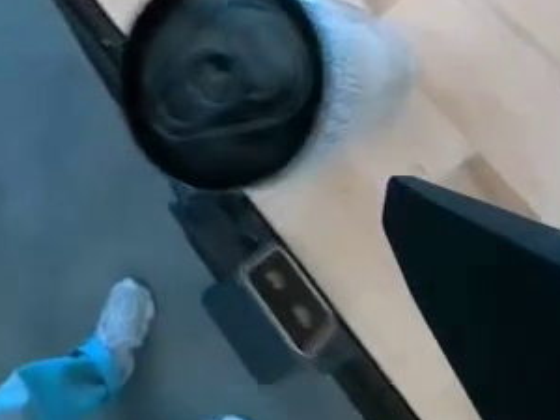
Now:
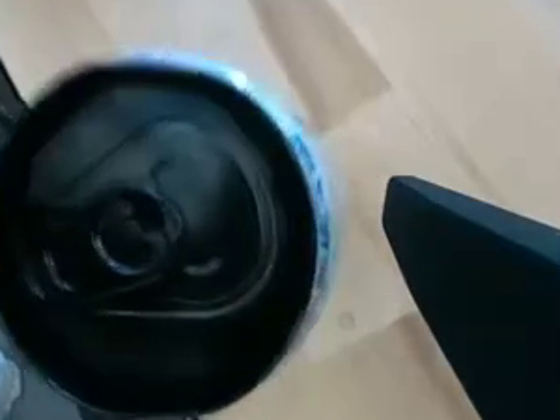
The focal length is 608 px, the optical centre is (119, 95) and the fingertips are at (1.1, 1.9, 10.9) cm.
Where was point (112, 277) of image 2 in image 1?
[205, 109]
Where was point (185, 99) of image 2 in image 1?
out of view
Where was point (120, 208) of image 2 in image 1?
[207, 66]
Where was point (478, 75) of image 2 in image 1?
out of view
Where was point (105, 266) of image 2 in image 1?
[199, 103]
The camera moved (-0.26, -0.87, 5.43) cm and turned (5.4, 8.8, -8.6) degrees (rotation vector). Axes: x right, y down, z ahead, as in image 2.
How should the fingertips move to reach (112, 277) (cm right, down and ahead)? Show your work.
Same point in image 1: (205, 109)
Lens distortion: small
Corrected for the turn = (205, 109) rotated by (-5.4, -8.8, 8.6) degrees = (104, 172)
Shift in y = 172 - 277 = -105 px
Pixels from centre = 172 - 95 = 77 px
Depth = (focal length * move down - pixels from centre * move ahead) / shift = (608 * (-0.87) - 77 * 5.43) / (-105) = (-528.96 - 418.11) / (-105) = -947.07 / (-105) = 9.0 cm
Right of the camera = (x - centre x) * depth / focal length = (112 - 119) * 9.0 / 608 = -0.1 cm
Down from the camera = (y - centre y) * depth / focal length = (277 - 95) * 9.0 / 608 = 2.7 cm
From the fingertips = (right, down, depth) - fingertips = (-0.1, 2.7, 9.0) - (1.1, 1.9, 10.9) = (-1.2, 0.8, -1.9) cm
Between the fingers? yes
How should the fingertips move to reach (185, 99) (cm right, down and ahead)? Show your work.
Same point in image 1: out of view, so can't triangulate
Depth ~ 9.0 cm
Right of the camera = (x - centre x) * depth / focal length = (185 - 119) * 9.0 / 608 = 1.0 cm
Down from the camera = (y - centre y) * depth / focal length = (99 - 95) * 9.0 / 608 = 0.1 cm
From the fingertips = (right, down, depth) - fingertips = (1.0, 0.1, 9.0) - (1.1, 1.9, 10.9) = (-0.1, -1.8, -1.9) cm
Between the fingers? no
